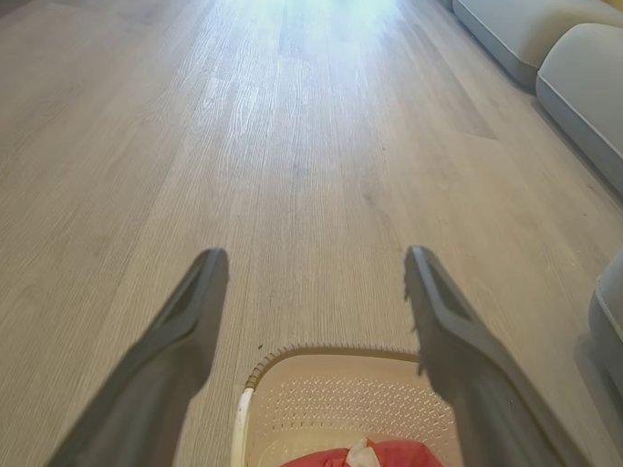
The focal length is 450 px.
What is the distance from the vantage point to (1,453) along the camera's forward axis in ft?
1.632

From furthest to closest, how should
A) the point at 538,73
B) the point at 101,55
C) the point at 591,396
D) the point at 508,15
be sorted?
the point at 508,15 → the point at 538,73 → the point at 101,55 → the point at 591,396

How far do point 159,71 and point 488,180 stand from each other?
3.136ft

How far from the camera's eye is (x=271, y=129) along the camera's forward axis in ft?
3.691

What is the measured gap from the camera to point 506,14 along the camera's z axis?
1.948 meters

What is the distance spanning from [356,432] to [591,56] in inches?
58.25

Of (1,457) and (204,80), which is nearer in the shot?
(1,457)

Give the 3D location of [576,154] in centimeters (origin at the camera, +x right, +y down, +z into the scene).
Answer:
(89.3, -26.7, 144.9)

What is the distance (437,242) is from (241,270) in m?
0.420

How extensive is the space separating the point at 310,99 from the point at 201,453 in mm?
1022

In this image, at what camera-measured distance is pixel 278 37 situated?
64.92 inches

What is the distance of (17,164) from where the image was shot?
2.725 feet

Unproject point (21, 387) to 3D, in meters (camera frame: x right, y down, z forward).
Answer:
(-0.351, 0.186, 0.553)

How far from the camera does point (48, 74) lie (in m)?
1.088

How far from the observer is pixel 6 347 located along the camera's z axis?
583 mm

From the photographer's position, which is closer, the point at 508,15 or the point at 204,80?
the point at 204,80

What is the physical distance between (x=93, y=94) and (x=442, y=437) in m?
1.036

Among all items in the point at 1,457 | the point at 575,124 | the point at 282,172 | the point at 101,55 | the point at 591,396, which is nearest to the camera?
the point at 1,457

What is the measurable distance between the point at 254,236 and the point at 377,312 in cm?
25.9

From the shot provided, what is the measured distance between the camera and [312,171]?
102.6 cm

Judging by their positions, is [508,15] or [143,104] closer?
[143,104]

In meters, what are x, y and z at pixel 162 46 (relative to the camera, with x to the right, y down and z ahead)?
(-0.460, -0.577, 1.350)

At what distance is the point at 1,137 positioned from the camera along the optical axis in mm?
874
